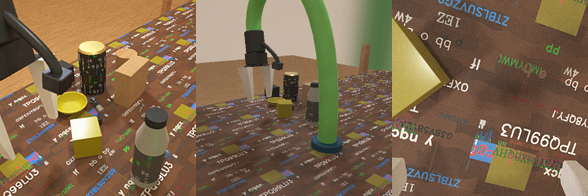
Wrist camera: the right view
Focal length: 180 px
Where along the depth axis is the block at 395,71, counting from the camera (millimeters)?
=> approximately 121 mm
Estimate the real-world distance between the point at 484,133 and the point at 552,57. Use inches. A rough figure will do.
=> approximately 4 in
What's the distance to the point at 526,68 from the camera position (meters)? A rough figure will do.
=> approximately 0.18 m
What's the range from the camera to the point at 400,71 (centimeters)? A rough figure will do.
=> approximately 12 cm
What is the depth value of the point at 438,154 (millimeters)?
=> approximately 183 mm
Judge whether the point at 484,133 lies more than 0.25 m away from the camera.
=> no
